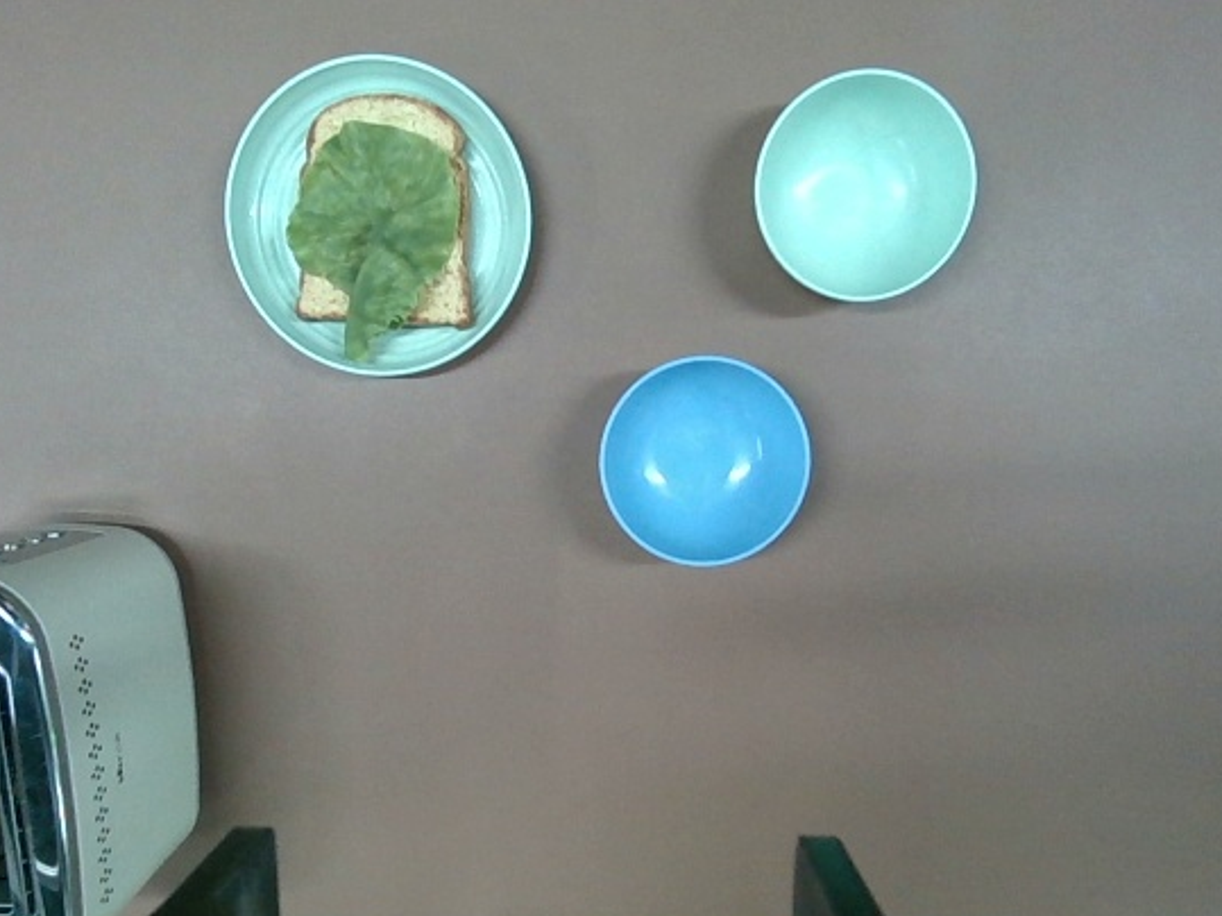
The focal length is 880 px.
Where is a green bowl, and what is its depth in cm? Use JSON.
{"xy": [864, 166], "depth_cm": 57.4}
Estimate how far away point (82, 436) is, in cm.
61.8
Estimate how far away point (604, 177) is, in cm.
58.6
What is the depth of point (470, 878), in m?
0.68
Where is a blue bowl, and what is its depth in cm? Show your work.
Pixel: (703, 445)
Opposite edges: (599, 461), (810, 461)
Apparent size = 810 − 599 = 211 px
True size ≈ 13.7 cm
Distance = focal length × true size / apparent size = 880 × 13.7 / 211 = 57.1 cm
